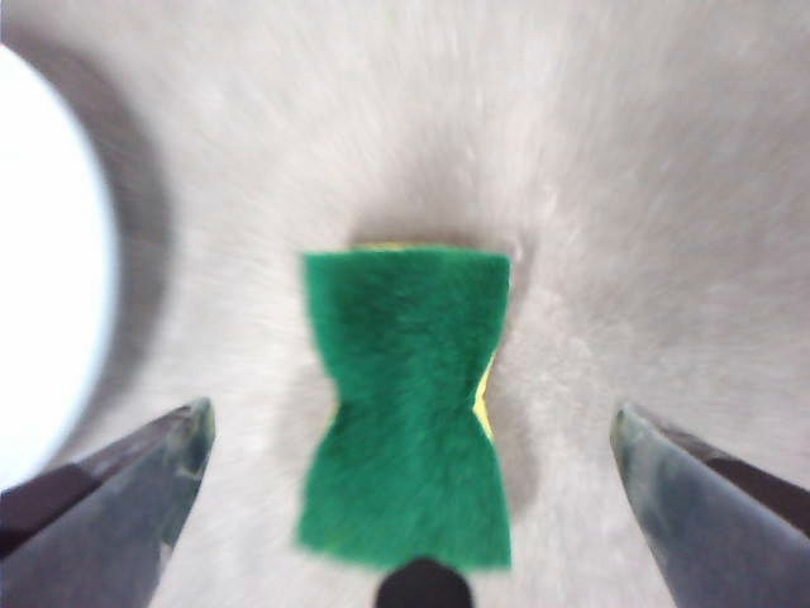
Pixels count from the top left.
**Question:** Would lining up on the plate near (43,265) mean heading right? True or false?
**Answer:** False

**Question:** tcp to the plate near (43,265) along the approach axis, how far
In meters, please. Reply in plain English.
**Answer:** Along where the gripper points, the separation between its tips and the plate near (43,265) is 0.095 m.

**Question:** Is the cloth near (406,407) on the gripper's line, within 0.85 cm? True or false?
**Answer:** False

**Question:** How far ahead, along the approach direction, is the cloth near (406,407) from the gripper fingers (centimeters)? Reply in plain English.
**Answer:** Only counting the approach direction, the cloth near (406,407) is forward of the fingertip plane by 3.5 cm.

